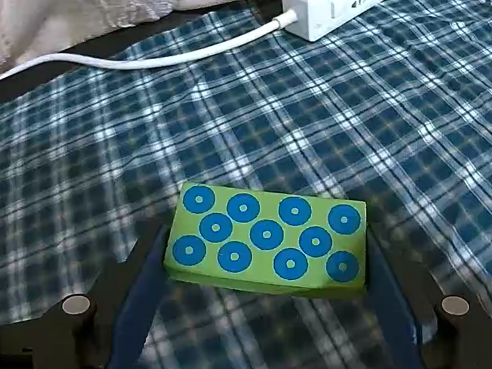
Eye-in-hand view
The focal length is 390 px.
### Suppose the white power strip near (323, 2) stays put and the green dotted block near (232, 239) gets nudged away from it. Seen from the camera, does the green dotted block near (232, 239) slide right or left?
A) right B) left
B) left

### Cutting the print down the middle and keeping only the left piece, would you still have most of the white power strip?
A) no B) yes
A) no

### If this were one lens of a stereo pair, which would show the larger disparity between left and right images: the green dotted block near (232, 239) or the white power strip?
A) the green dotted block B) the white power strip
A) the green dotted block

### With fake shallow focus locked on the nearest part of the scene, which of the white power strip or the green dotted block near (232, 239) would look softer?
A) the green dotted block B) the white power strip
B) the white power strip

